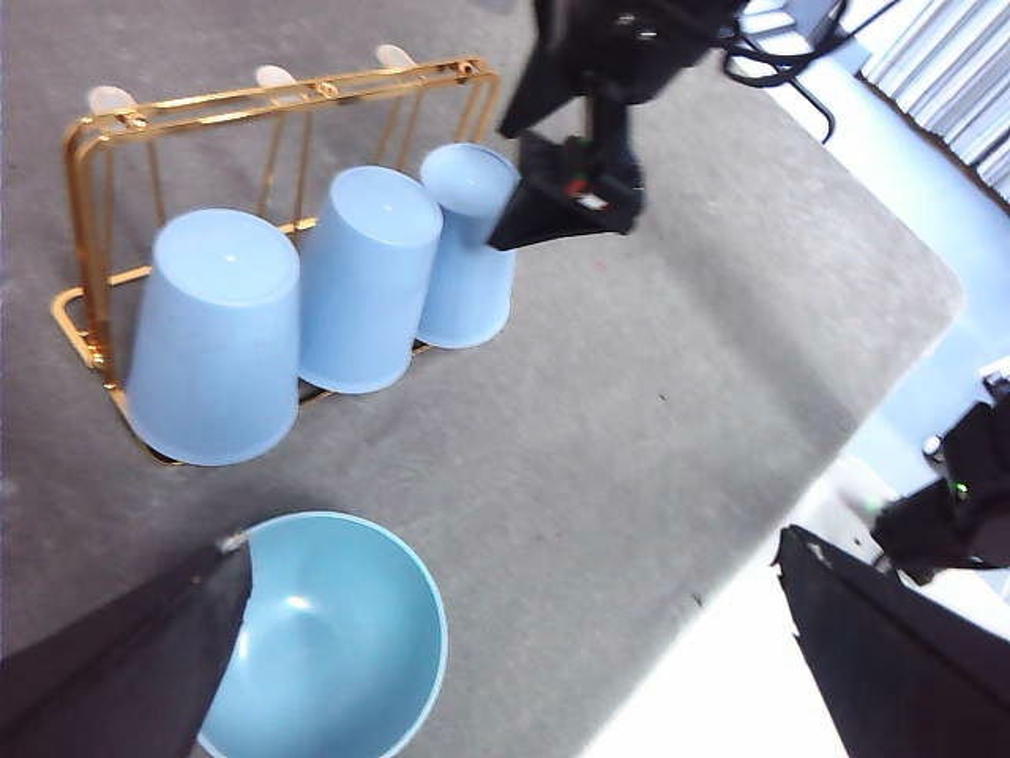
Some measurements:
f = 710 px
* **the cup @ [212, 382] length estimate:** 13 cm
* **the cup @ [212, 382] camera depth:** 32 cm
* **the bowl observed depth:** 36 cm
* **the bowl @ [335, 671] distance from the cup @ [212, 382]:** 16 cm
